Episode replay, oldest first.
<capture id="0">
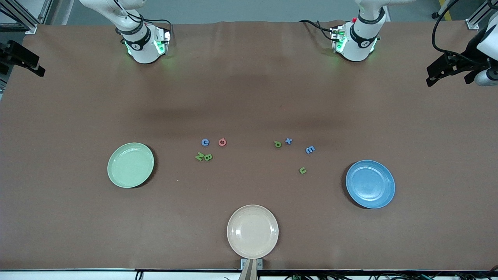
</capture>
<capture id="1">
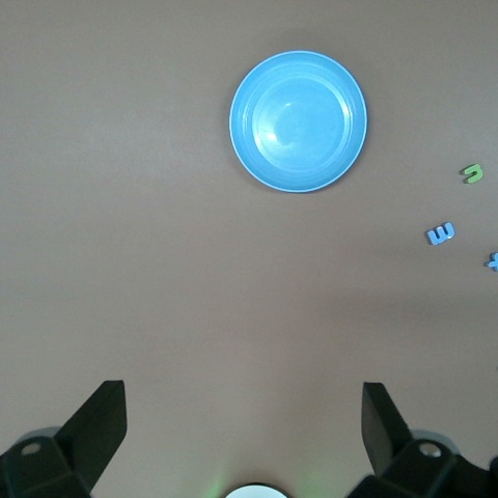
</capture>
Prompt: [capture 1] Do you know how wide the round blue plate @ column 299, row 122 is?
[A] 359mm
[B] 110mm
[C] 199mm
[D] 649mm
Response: [C]

